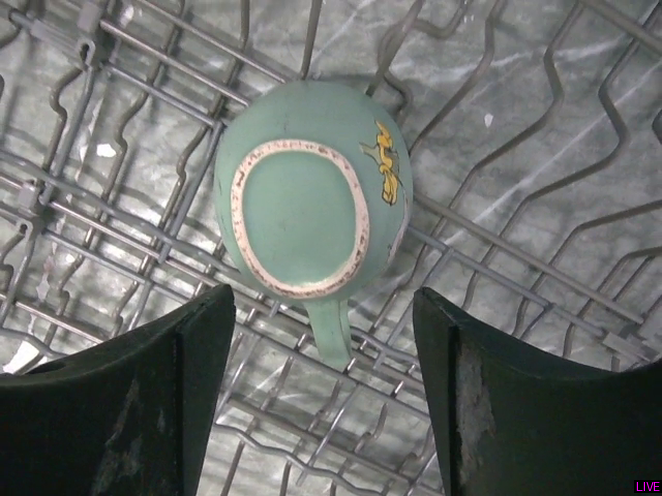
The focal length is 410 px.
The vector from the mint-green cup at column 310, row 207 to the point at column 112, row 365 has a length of 6.9 cm.
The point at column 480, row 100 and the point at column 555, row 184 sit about 5.4 cm from each other.
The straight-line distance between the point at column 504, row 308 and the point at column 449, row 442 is 11.9 cm.
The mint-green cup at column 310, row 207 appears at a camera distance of 12.3 cm.
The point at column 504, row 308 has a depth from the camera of 20.7 cm.
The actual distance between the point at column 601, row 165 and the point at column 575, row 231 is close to 3.2 cm.
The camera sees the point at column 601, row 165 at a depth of 18.7 cm.
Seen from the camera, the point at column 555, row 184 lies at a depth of 19.0 cm.
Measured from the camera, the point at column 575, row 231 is 19.6 cm away.
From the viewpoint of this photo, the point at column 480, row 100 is 18.0 cm away.
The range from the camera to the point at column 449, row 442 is 10.4 cm.
